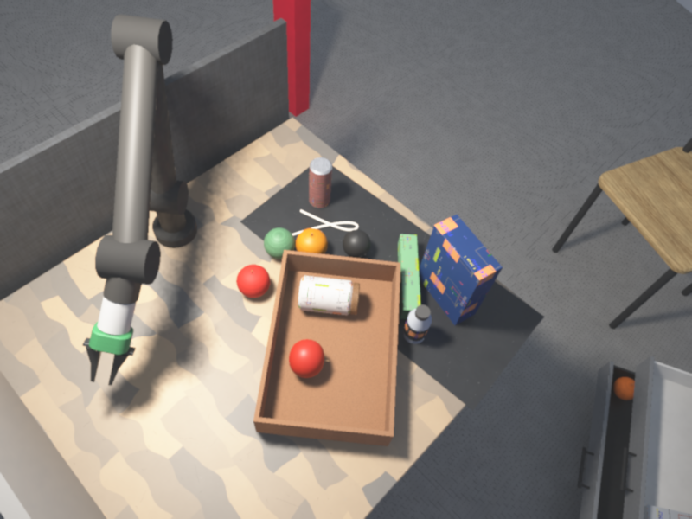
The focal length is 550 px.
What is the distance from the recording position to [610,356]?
207.4 centimetres

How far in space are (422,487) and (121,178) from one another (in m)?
1.375

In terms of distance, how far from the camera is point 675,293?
7.365ft

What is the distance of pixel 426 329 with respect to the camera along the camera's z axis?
3.762 ft

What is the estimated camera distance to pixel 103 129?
3.708 feet

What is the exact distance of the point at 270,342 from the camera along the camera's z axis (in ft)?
3.603

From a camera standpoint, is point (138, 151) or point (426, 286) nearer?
point (138, 151)

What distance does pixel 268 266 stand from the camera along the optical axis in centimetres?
127.8

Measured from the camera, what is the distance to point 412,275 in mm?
1239

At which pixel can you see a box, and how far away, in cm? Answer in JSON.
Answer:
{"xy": [458, 269], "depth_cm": 111.1}

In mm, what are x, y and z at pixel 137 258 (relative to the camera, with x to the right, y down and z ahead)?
(-340, -2, 900)

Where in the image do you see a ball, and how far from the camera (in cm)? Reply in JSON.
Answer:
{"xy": [278, 242], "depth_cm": 123.5}

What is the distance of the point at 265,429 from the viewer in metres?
1.053

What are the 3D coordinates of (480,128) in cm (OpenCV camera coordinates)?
(65.5, -63.8, 267.8)

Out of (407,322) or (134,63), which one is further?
(407,322)

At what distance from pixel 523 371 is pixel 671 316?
0.690 metres

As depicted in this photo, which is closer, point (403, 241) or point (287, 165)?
point (403, 241)

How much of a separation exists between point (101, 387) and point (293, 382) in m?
0.383

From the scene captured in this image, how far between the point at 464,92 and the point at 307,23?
3.106 feet
